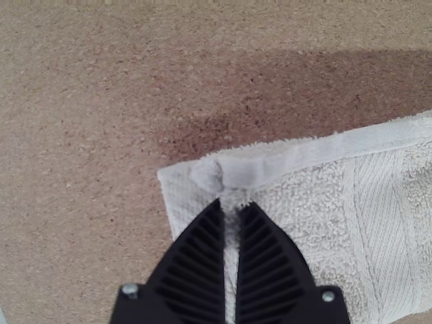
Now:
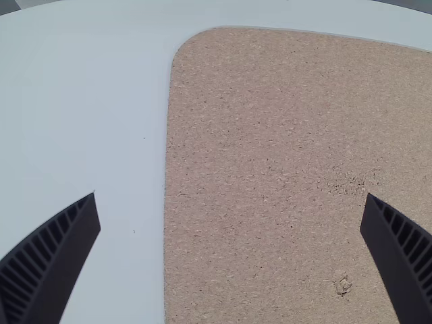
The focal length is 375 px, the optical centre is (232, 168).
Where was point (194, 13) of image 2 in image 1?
out of view
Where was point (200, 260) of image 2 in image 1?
[19, 275]
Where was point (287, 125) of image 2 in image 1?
[85, 60]
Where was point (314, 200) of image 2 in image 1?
[140, 173]
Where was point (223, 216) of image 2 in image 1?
[26, 216]
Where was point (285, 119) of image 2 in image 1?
[83, 51]
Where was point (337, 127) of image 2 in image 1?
[168, 39]
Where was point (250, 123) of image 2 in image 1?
[37, 73]
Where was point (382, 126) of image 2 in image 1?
[256, 20]
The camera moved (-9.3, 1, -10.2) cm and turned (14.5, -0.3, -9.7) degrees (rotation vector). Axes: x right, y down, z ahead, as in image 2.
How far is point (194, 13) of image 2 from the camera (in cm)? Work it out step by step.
Same point in image 1: out of view, so can't triangulate
Estimated depth ≈ 26.6 cm
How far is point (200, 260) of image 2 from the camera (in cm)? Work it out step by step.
Same point in image 1: (19, 275)
Lens distortion: too large to triangulate
Estimated depth ≈ 23.3 cm
